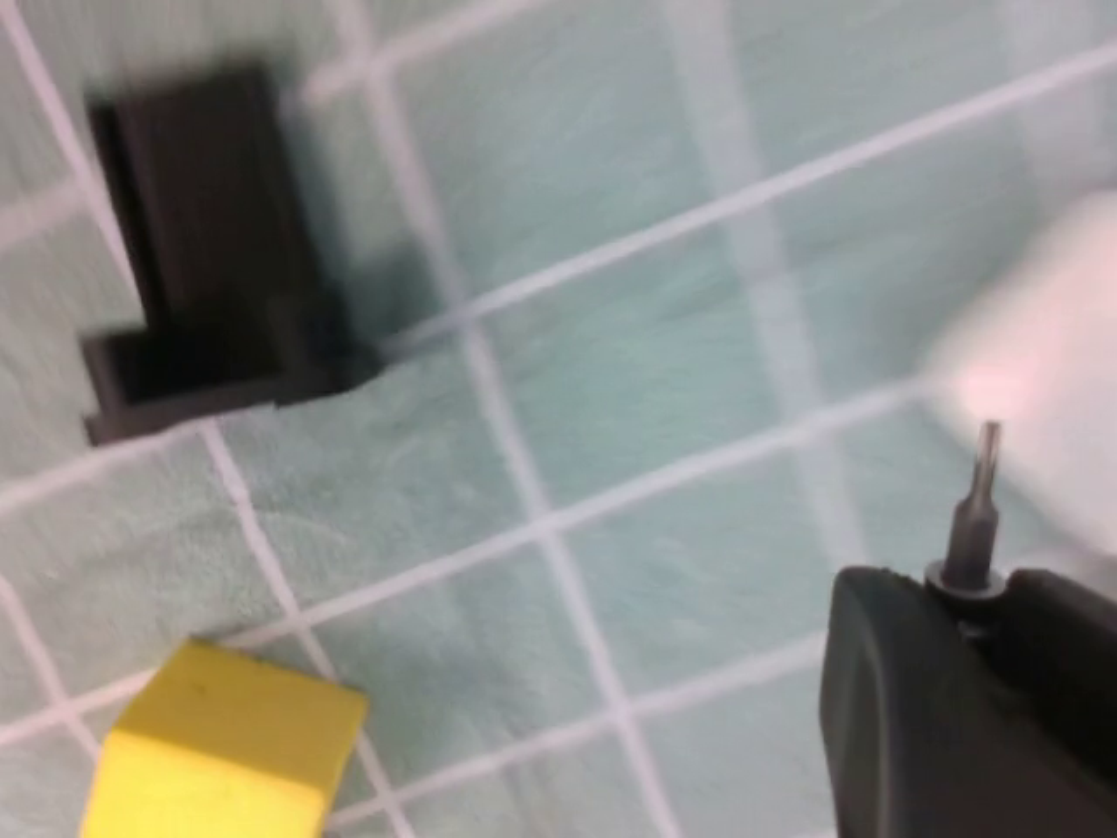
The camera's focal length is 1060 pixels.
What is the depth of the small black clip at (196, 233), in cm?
15.9
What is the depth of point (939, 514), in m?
0.186
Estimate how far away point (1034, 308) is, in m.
0.165
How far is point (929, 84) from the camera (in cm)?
16.2
